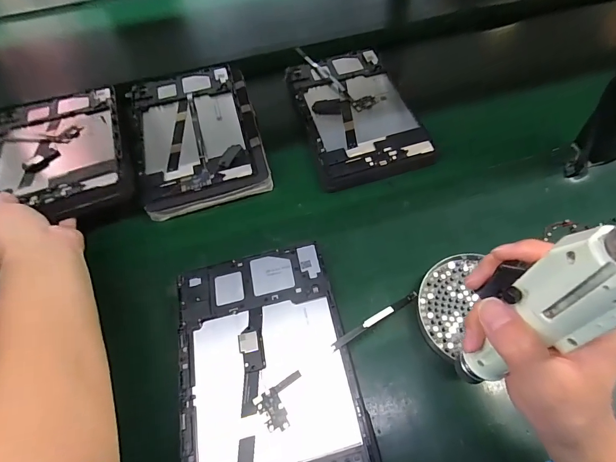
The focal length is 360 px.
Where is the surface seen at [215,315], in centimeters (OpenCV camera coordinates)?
(-8.8, 8.2, 35.9)

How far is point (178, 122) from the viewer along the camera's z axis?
0.531 metres

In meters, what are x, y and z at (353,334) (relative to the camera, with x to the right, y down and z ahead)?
(0.044, 0.097, 0.334)

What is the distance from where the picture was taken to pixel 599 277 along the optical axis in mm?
142

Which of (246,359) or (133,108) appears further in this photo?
(133,108)

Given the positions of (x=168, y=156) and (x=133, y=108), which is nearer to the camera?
(x=168, y=156)

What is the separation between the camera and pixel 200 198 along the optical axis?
1.517ft

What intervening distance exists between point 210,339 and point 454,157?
36.9cm

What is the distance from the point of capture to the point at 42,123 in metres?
0.522

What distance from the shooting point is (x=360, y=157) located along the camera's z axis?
0.454 meters

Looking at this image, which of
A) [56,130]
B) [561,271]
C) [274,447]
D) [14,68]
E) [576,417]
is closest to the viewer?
[561,271]

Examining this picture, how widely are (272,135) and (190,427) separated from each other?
38.2cm

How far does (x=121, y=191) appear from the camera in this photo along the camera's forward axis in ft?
1.408

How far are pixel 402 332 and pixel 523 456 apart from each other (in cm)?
13.8

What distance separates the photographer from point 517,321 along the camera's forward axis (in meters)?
0.182

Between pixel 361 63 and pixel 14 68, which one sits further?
pixel 14 68

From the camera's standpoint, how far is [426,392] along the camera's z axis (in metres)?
0.314

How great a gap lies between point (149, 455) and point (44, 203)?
11.18 inches

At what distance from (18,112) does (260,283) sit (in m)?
0.450

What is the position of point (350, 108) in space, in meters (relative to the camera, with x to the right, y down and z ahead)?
(0.062, -0.175, 0.509)

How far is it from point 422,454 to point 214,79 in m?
0.568

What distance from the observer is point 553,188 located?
41.4cm

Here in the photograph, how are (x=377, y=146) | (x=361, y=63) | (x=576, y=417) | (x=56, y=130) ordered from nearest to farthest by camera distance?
(x=576, y=417), (x=377, y=146), (x=56, y=130), (x=361, y=63)
